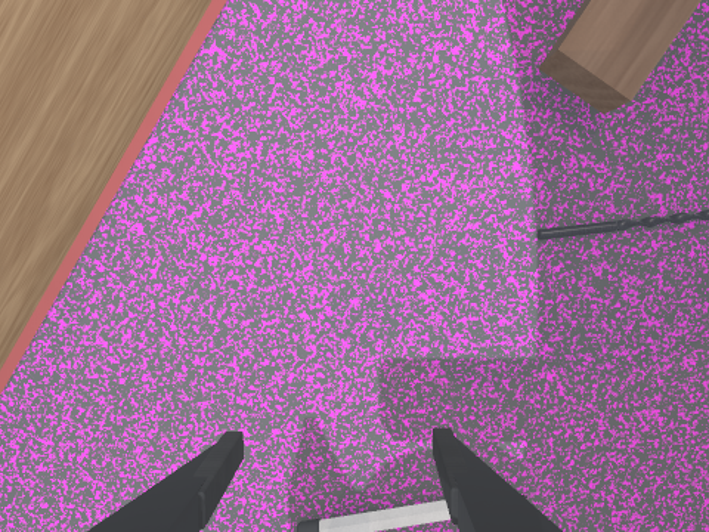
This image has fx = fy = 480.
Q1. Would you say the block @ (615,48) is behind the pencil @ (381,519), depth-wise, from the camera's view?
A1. No

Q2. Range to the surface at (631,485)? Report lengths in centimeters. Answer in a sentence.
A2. The surface at (631,485) lies at roughly 20.5 centimetres from the camera.

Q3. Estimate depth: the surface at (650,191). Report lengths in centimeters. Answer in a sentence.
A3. The surface at (650,191) has a depth from the camera of 19.4 centimetres.

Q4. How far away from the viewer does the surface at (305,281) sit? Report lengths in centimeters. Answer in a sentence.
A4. The surface at (305,281) has a depth from the camera of 20.3 centimetres.

